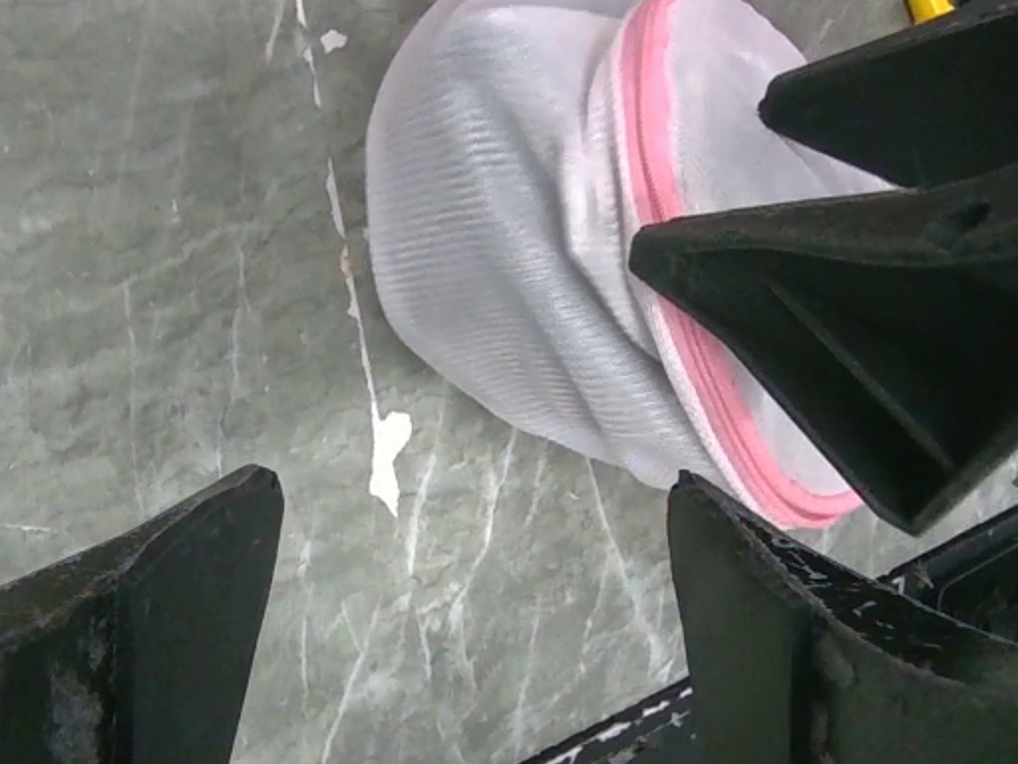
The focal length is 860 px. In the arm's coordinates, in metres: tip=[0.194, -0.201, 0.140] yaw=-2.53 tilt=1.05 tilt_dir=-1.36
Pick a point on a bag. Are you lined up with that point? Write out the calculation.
Bag: pixel (563, 124)
Spot straight below the gripper: (249, 452)
Offset right in the image ≈ 0.039 m
Offset up in the image ≈ 0.078 m
Image right, in the arm's axes = (cos(yaw), sin(yaw)) = (cos(-2.53), sin(-2.53)) = (-0.819, -0.574)
Image up, in the arm's axes = (-sin(yaw), cos(yaw)) = (0.574, -0.819)
Move = offset right × image right + offset up × image up = 0.039 × (-0.819, -0.574) + 0.078 × (0.574, -0.819) = (0.013, -0.086) m
Goal = tip + move = (0.194, -0.201) + (0.013, -0.086) = (0.207, -0.287) m
Length of the move = √(0.013² + (-0.086)²) = 0.087 m
Lined up (within 0.02 m)? 0.087 ≥ 0.02, so no
